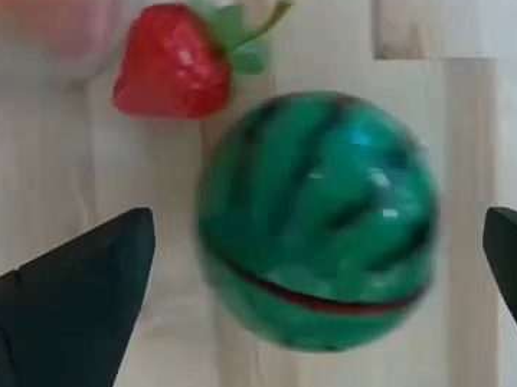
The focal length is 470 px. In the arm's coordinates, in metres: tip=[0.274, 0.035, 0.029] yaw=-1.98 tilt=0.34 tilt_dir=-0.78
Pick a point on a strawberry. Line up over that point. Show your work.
Strawberry: pixel (176, 61)
Spot straight below the gripper: (334, 227)
Error right in the picture ≈ -0.038 m
Error up in the picture ≈ 0.039 m
Picture right, in the arm's axes = (cos(yaw), sin(yaw)) = (cos(-1.98), sin(-1.98)) = (-0.398, -0.917)
Picture up, in the arm's axes = (-sin(yaw), cos(yaw)) = (0.917, -0.398)
Move = error right × picture right + error up × picture up = -0.038 × (-0.398, -0.917) + 0.039 × (0.917, -0.398) = (0.051, 0.019) m
Target = tip + move = (0.274, 0.035) + (0.051, 0.019) = (0.325, 0.054) m
Length of the move = √(0.051² + 0.019²) = 0.054 m
Lined up before moving (within 0.02 m)? 0.054 ≥ 0.02, so no
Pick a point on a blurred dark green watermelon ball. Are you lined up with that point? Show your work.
Blurred dark green watermelon ball: pixel (313, 220)
Spot straight below the gripper: (334, 227)
Error right in the picture ≈ -0.007 m
Error up in the picture ≈ 0.004 m
Picture right, in the arm's axes = (cos(yaw), sin(yaw)) = (cos(-1.98), sin(-1.98)) = (-0.398, -0.917)
Picture up, in the arm's axes = (-sin(yaw), cos(yaw)) = (0.917, -0.398)
Move = error right × picture right + error up × picture up = -0.007 × (-0.398, -0.917) + 0.004 × (0.917, -0.398) = (0.006, 0.005) m
Target = tip + move = (0.274, 0.035) + (0.006, 0.005) = (0.280, 0.040) m
Length of the move = √(0.006² + 0.005²) = 0.008 m
Lined up (within 0.02 m)? 0.008 < 0.02, so yes
